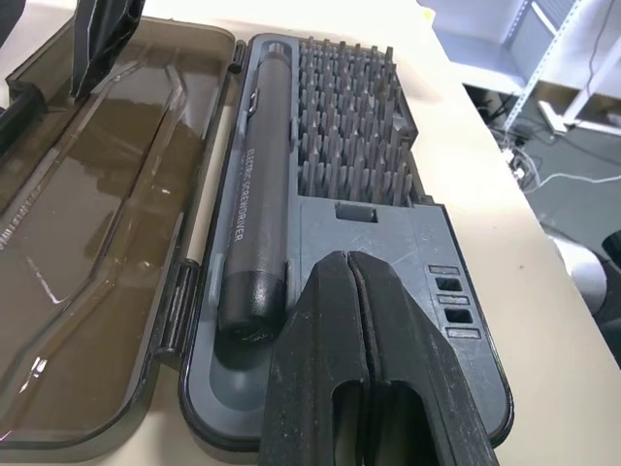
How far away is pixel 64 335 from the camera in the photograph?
9.6cm

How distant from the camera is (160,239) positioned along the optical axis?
4.75 inches

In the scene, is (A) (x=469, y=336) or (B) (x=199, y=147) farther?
(B) (x=199, y=147)

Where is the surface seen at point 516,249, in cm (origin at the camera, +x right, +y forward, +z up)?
(8.5, 15.7, -0.6)

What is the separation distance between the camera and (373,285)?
7.3 cm

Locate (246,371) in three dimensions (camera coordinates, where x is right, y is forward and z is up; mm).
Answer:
(-15, 89, -32)

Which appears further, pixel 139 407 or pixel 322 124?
pixel 322 124

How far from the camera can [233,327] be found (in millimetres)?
91

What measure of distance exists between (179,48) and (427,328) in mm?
203

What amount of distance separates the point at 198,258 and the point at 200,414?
0.047 m

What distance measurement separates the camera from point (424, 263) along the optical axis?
11.8cm

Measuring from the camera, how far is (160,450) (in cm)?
8.7

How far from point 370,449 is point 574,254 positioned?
1.045 ft

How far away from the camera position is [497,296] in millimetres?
136

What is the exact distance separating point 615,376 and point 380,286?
107mm

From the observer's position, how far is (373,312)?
0.067m

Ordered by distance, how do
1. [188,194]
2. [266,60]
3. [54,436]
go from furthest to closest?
1. [266,60]
2. [188,194]
3. [54,436]

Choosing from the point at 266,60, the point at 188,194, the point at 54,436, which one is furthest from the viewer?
the point at 266,60

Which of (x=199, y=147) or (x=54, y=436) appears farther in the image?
(x=199, y=147)

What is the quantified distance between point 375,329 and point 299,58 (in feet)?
0.537

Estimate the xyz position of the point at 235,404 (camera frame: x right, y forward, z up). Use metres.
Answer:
(-0.016, 0.084, -0.037)

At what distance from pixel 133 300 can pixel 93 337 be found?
1.3 centimetres

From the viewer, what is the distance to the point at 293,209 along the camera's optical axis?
12.2cm
